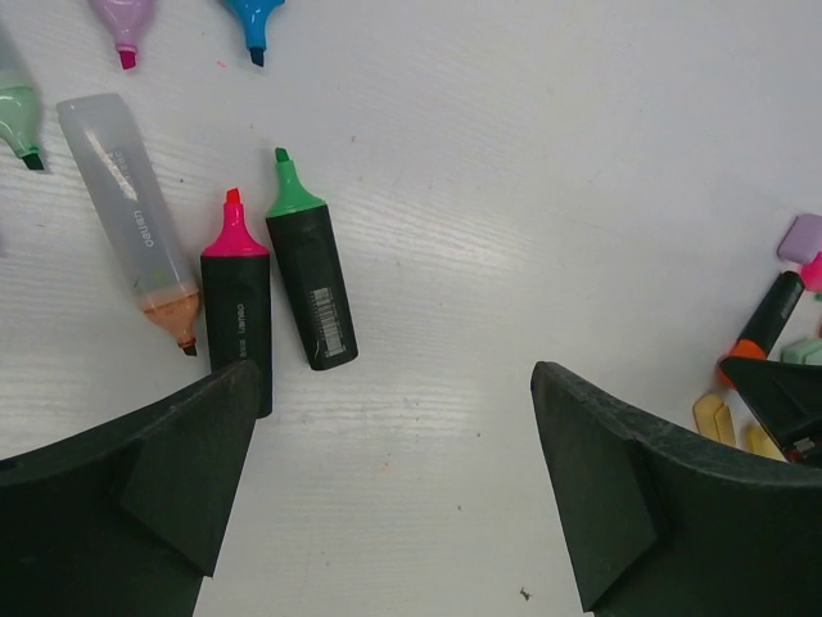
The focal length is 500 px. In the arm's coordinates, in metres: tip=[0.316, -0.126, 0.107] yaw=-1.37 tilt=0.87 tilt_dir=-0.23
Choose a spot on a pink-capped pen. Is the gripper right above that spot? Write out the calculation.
Pink-capped pen: at (126, 18)
Where the gripper would land: (318, 331)
Error right in the image ≈ -0.067 m
Error up in the image ≈ 0.120 m
Image right, in the arm's axes = (cos(yaw), sin(yaw)) = (cos(-1.37), sin(-1.37)) = (0.199, -0.980)
Image up, in the arm's axes = (-sin(yaw), cos(yaw)) = (0.980, 0.199)
Move = error right × image right + error up × image up = -0.067 × (0.199, -0.980) + 0.120 × (0.980, 0.199) = (0.104, 0.090) m
New position = tip + move = (0.316, -0.126) + (0.104, 0.090) = (0.420, -0.036) m
Length of the move = √(0.104² + 0.090²) = 0.138 m
Lined up (within 0.02 m)? 0.138 ≥ 0.02, so no
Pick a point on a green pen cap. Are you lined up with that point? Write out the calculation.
Green pen cap: at (292, 199)
Where the gripper would land: (318, 331)
Error right in the image ≈ -0.011 m
Error up in the image ≈ 0.057 m
Image right, in the arm's axes = (cos(yaw), sin(yaw)) = (cos(-1.37), sin(-1.37)) = (0.199, -0.980)
Image up, in the arm's axes = (-sin(yaw), cos(yaw)) = (0.980, 0.199)
Move = error right × image right + error up × image up = -0.011 × (0.199, -0.980) + 0.057 × (0.980, 0.199) = (0.054, 0.022) m
New position = tip + move = (0.316, -0.126) + (0.054, 0.022) = (0.370, -0.104) m
Length of the move = √(0.054² + 0.022²) = 0.058 m
Lined up (within 0.02 m)? 0.058 ≥ 0.02, so no
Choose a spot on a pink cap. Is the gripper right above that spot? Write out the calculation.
Pink cap: at (235, 243)
Where the gripper would land: (318, 331)
Error right in the image ≈ -0.034 m
Error up in the image ≈ 0.040 m
Image right, in the arm's axes = (cos(yaw), sin(yaw)) = (cos(-1.37), sin(-1.37)) = (0.199, -0.980)
Image up, in the arm's axes = (-sin(yaw), cos(yaw)) = (0.980, 0.199)
Move = error right × image right + error up × image up = -0.034 × (0.199, -0.980) + 0.040 × (0.980, 0.199) = (0.032, 0.041) m
New position = tip + move = (0.316, -0.126) + (0.032, 0.041) = (0.348, -0.085) m
Length of the move = √(0.032² + 0.041²) = 0.052 m
Lined up (within 0.02 m)? 0.052 ≥ 0.02, so no
